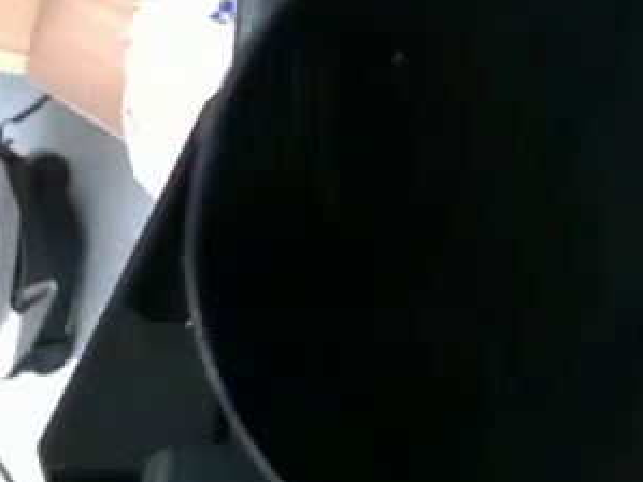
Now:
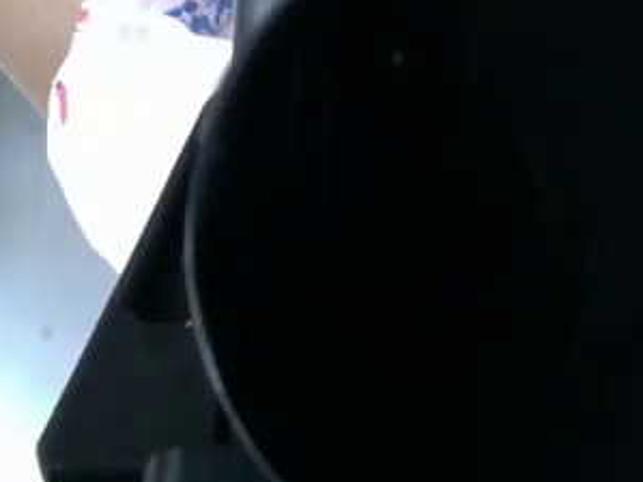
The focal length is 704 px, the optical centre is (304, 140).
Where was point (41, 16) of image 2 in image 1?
[104, 59]
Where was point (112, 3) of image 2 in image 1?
[150, 24]
